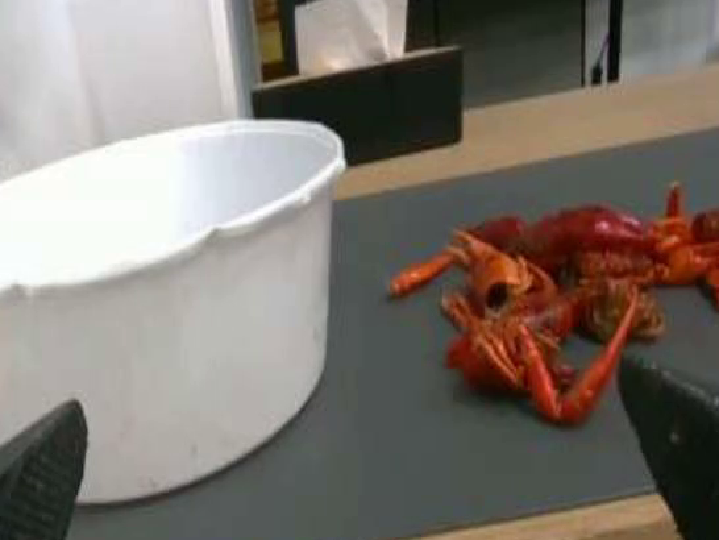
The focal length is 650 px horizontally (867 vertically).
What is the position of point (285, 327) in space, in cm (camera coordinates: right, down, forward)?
(-3.7, 2.1, 30.8)

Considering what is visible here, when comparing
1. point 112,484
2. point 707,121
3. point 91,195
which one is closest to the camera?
point 112,484

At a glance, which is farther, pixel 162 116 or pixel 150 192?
pixel 162 116

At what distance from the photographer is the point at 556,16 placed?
2.84 m

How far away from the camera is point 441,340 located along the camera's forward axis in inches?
14.99

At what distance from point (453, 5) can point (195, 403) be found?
8.576 ft

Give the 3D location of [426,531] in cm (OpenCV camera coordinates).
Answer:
(2.7, 8.1, 26.3)

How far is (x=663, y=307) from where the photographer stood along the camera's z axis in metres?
0.38

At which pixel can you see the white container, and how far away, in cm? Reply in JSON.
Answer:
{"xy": [138, 285], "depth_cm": 25.6}

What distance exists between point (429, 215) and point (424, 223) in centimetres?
1.6

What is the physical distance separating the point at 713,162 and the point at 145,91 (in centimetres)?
62.6

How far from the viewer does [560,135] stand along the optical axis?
2.291 ft

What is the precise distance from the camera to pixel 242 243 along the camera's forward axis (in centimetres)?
27.5

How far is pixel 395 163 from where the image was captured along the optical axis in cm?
68.5

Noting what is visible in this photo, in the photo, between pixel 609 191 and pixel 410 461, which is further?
pixel 609 191

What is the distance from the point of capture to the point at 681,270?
1.295 feet

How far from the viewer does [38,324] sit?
254 millimetres

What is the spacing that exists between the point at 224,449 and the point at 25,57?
0.74 metres
